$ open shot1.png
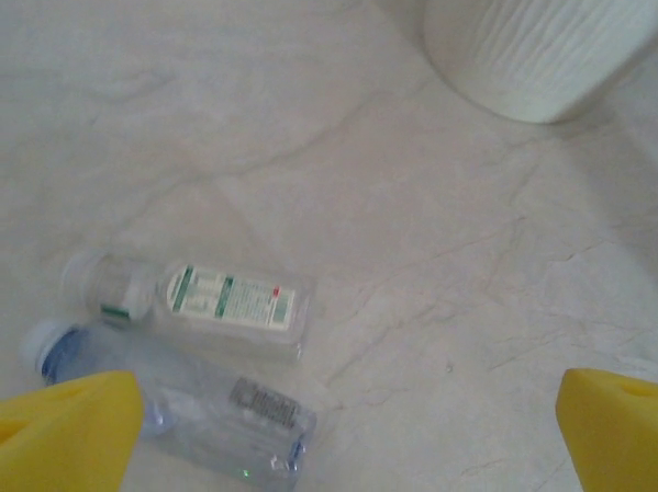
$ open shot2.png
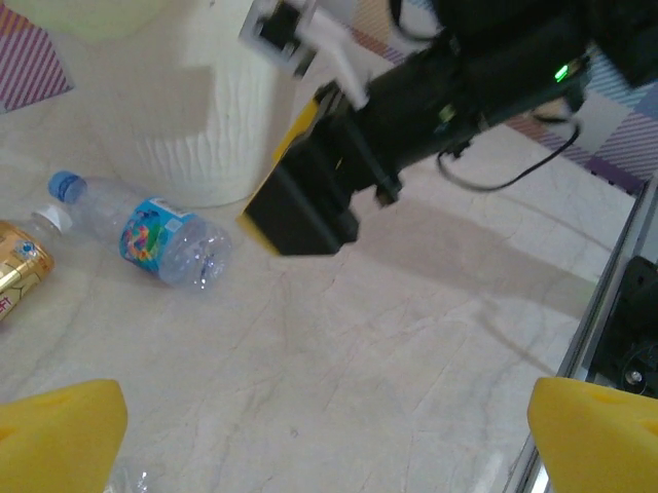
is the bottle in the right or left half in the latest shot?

left

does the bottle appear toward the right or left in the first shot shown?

left

